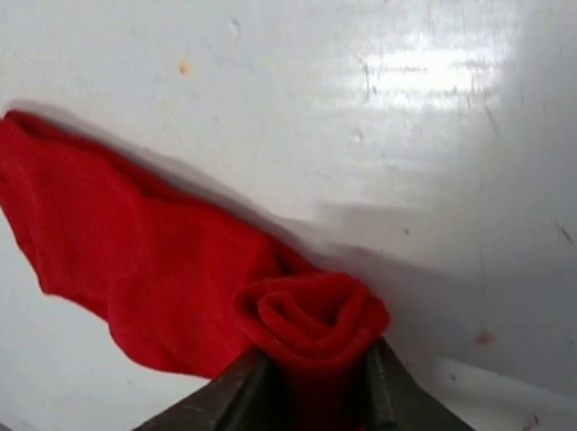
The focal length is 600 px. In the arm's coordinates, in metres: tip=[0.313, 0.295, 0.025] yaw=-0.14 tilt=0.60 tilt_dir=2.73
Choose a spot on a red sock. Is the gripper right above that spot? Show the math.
Red sock: pixel (190, 286)
Spot straight below the gripper: (353, 313)
Offset right in the picture ≈ -0.049 m
Offset up in the picture ≈ -0.006 m (measured parallel to the ground, though from here the point appears above the landing spot)
Picture right, in the arm's axes = (cos(yaw), sin(yaw)) = (cos(-0.14), sin(-0.14)) = (0.990, -0.140)
Picture up, in the arm's axes = (-sin(yaw), cos(yaw)) = (0.140, 0.990)
Move = offset right · picture right + offset up · picture up = -0.049 · (0.990, -0.140) + (-0.006) · (0.140, 0.990) = (-0.049, 0.001) m
New position = tip + move = (0.313, 0.295) + (-0.049, 0.001) = (0.264, 0.296) m
Distance to move = √((-0.049)² + 0.001²) = 0.049 m
Lined up (within 0.02 m)? 0.049 ≥ 0.02, so no
